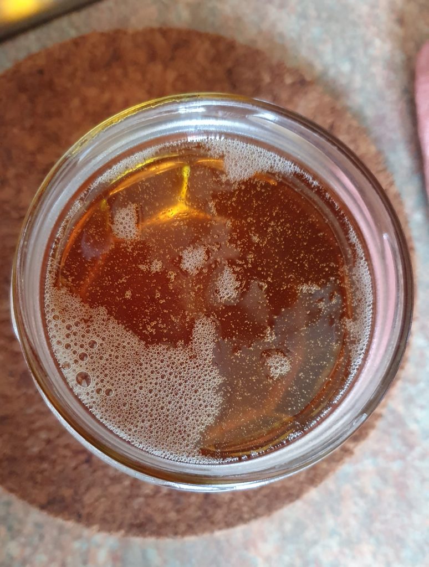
Input: How far is the glass jar at pixel x=309, y=159 from where the picture was taken? In centimetres, please. Leave out the unit.
Output: 17.4
Input: Where along the depth axis is the jar rim at pixel x=200, y=473, counting from the camera? In centimetres, please. Leave out the unit.
Output: 16.6
Input: So how far is the jar rim at pixel x=200, y=473 from the glass jar at pixel x=309, y=159? In centimetres, please. Leave out the unit.
Output: 6.8
Input: In this picture, how far from the camera is pixel x=427, y=46? In centimetres, please. Leave out the unit.
Output: 16.9
